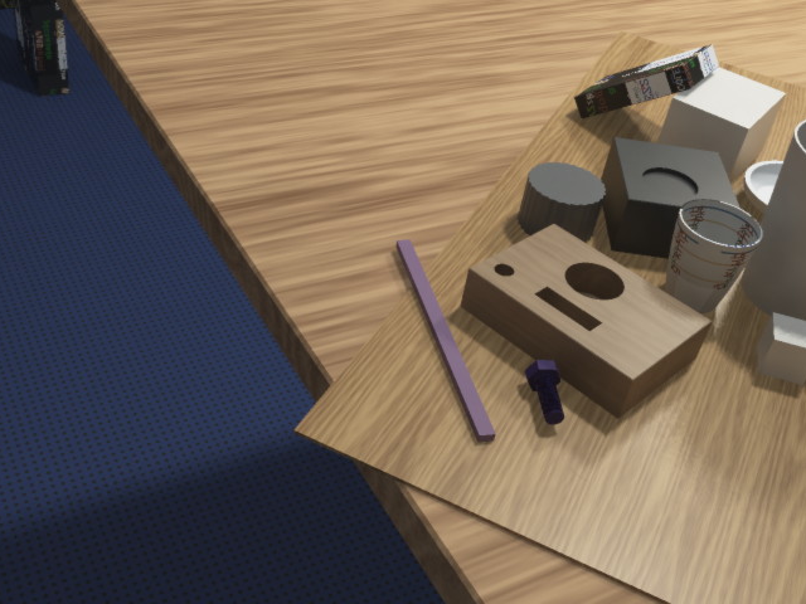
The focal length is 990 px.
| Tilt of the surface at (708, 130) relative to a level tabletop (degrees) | 90° |
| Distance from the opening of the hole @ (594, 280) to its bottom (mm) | 21 mm |
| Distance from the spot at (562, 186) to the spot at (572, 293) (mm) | 101 mm |
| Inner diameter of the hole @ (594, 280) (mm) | 33 mm |
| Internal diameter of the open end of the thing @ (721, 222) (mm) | 45 mm |
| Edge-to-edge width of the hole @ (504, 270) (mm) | 11 mm |
